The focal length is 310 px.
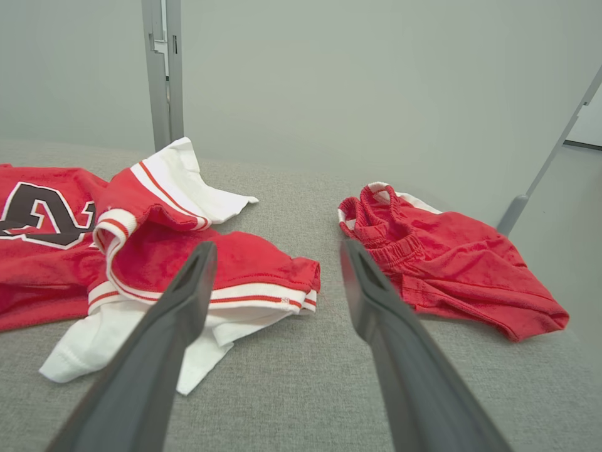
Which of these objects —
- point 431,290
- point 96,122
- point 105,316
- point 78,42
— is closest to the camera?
point 105,316

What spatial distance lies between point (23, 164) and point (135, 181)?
216mm

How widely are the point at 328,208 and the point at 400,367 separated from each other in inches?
12.47

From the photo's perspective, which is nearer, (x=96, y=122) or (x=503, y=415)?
(x=503, y=415)

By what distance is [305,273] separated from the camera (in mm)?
221

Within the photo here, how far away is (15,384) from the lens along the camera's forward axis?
153mm

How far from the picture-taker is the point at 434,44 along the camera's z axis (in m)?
0.693

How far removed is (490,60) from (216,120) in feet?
2.092

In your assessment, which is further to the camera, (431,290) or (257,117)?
(257,117)

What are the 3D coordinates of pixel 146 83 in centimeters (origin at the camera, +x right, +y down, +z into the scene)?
(-35.1, -32.5, 65.9)

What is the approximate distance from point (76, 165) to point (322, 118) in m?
0.555

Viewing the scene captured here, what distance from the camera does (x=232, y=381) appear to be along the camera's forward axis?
0.186 metres

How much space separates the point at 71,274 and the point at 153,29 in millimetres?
631

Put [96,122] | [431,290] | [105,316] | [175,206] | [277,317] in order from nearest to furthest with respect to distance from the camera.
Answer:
[105,316], [277,317], [175,206], [431,290], [96,122]

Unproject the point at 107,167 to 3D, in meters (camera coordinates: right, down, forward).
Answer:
(-0.244, -0.073, 0.362)

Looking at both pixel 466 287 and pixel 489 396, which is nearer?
pixel 489 396

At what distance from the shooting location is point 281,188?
406 mm

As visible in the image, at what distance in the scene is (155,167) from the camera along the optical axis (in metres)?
0.277

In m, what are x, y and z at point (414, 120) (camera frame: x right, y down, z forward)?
(0.274, -0.257, 0.781)

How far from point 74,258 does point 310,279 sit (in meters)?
0.167

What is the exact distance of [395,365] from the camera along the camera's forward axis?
7.0cm

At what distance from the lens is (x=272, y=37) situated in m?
0.653

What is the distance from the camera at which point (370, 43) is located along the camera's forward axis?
679 mm
